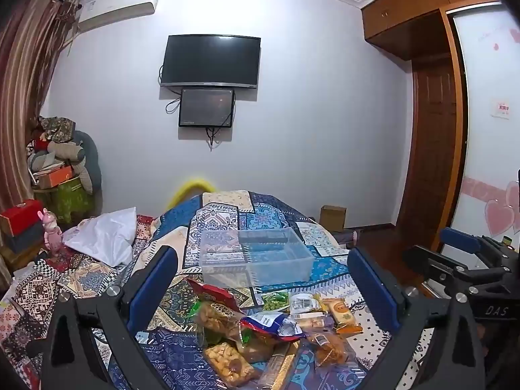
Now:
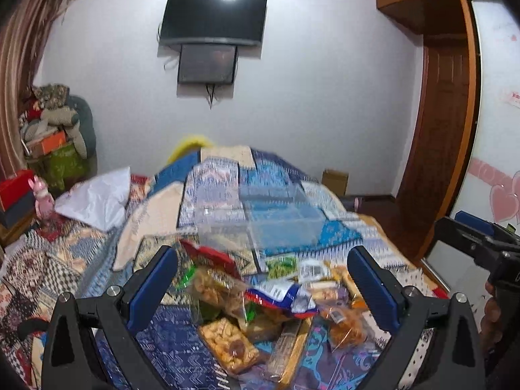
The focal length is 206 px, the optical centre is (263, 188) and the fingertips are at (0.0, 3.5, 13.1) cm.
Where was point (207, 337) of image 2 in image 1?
[211, 357]
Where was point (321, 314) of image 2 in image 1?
[308, 339]
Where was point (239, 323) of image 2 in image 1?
[237, 346]
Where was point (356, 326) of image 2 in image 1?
[337, 349]
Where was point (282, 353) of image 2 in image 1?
[272, 369]
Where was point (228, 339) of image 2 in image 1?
[228, 358]
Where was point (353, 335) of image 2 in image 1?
[335, 355]
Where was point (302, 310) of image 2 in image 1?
[289, 335]
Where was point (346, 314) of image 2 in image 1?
[330, 339]
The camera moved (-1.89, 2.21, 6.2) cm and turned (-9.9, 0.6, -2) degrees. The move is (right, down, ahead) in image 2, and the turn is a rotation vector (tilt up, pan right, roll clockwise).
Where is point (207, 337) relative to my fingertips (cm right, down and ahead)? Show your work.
Match in image 1: (211, 357)
Lens distortion: too large to triangulate
Depth by eye ≈ 19.2 cm
Right of the camera ≈ -6.7 cm
Down from the camera ≈ 17.8 cm
Offset = (right, down, depth) - fingertips = (-6.7, 17.8, 19.2) - (0.0, 3.5, 13.1) = (-6.7, 14.3, 6.1) cm
If I closed now, would that point be between the fingertips? no
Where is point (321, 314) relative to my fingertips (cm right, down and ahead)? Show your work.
Match in image 1: (308, 339)
Lens distortion: noticeable, but triangulation still works here
With the camera's turn undone = (308, 339) rotated by (9.9, -0.6, 2) degrees = (297, 291)
Shift in x = 297 - 321 = -24 px
Pixels from centre = 297 - 263 = 34 px
Depth = (focal length × move right - pixels from centre × move ahead) / shift = (206 × (-1.89) - 34 × 6.2) / (-24) = (-389.34 - 210.8) / (-24) = -600.14 / (-24) = 25.0 cm
Right of the camera ≈ 8.4 cm
Down from the camera ≈ 18.2 cm
Offset = (right, down, depth) - fingertips = (8.4, 18.2, 25.0) - (0.0, 3.5, 13.1) = (8.4, 14.7, 11.9) cm
If I closed now, would that point be between the fingertips? no
